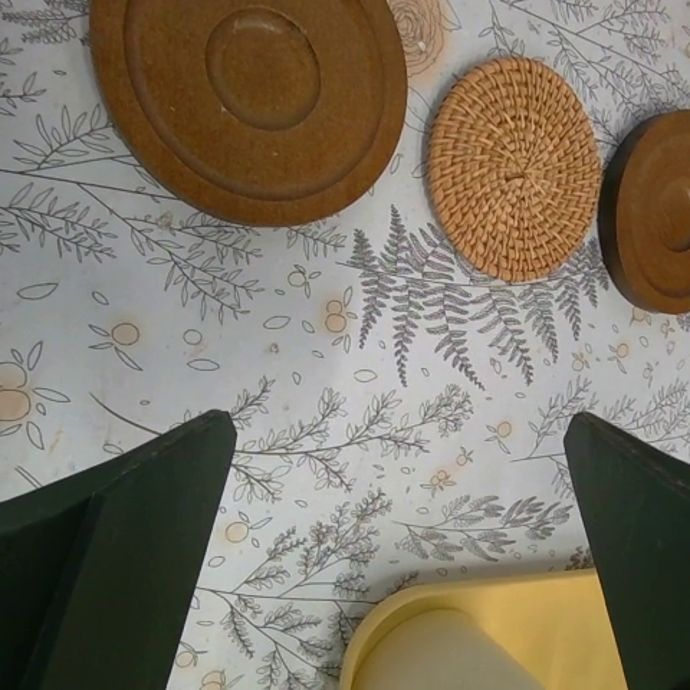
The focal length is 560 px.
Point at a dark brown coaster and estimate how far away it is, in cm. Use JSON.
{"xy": [674, 193], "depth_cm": 30.4}
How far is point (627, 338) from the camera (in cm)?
31.4
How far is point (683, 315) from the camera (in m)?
0.334
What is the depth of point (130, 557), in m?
0.095
